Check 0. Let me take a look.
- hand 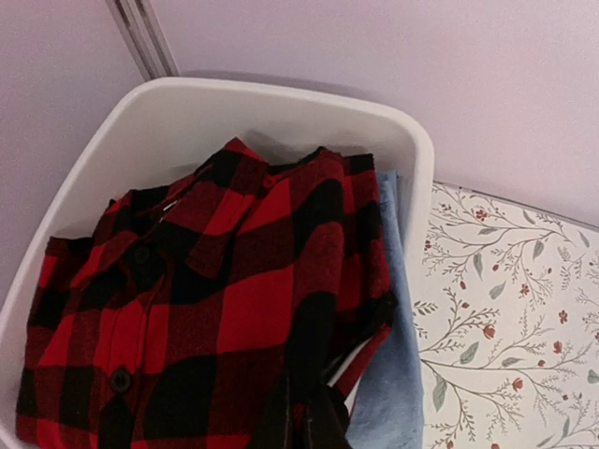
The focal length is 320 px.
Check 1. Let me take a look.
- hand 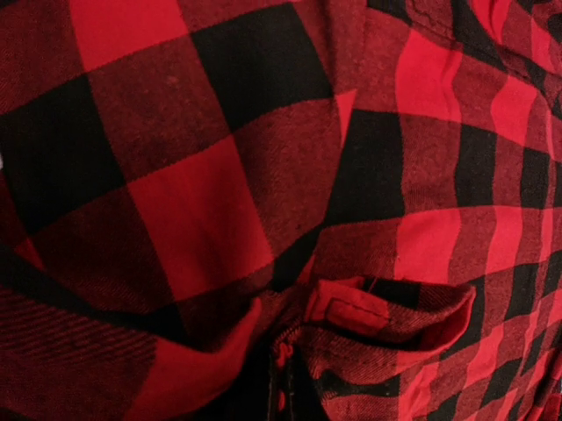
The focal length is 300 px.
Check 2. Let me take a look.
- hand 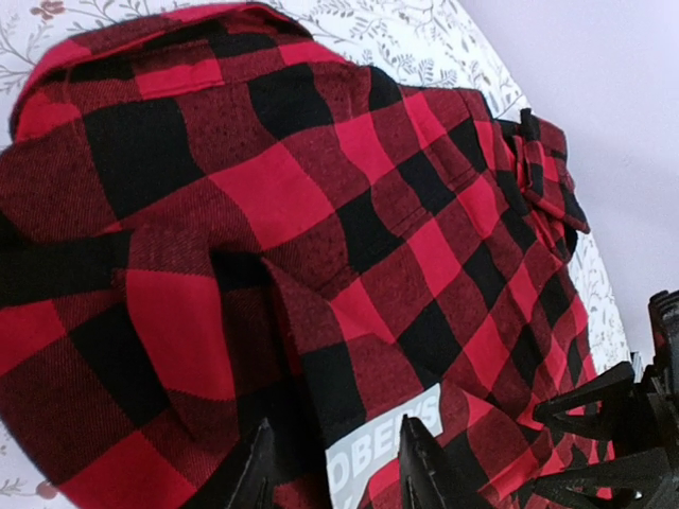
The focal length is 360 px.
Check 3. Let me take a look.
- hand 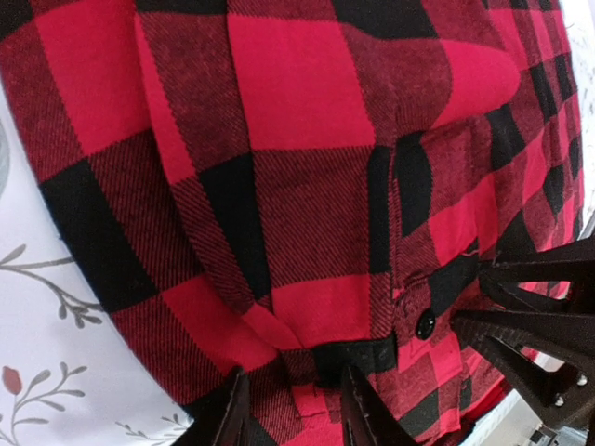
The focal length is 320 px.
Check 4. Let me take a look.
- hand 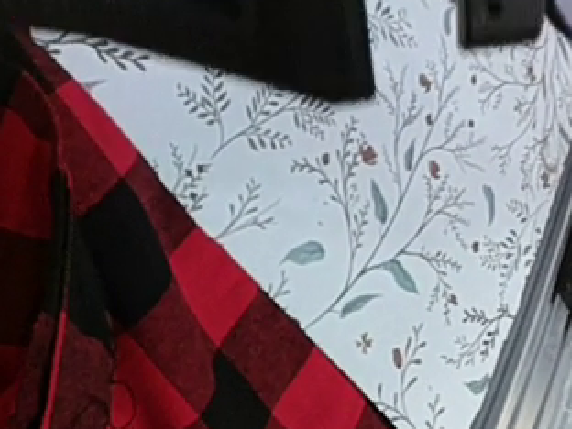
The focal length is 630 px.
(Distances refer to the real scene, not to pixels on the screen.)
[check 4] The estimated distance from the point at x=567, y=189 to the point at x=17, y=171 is 17.1in.
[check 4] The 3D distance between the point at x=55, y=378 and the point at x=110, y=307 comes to 2.3in.
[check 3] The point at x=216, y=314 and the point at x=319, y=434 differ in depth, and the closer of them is the point at x=216, y=314.
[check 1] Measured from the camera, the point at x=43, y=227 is 2.6in away.
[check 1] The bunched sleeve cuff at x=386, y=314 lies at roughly 3.4in from the camera.
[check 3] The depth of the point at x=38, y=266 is 2.6in.
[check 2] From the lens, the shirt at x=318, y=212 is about 6.3in away.
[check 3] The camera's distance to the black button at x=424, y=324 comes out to 4.5in.
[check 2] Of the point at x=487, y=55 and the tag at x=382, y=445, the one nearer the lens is the tag at x=382, y=445.
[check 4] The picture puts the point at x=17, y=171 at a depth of 7.2in.
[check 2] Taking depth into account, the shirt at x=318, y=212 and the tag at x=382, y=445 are 4.1in apart.
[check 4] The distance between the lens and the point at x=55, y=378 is 5.5in.
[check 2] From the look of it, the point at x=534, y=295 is 10.8in from the camera.
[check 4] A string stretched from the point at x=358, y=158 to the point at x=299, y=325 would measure 3.9in.
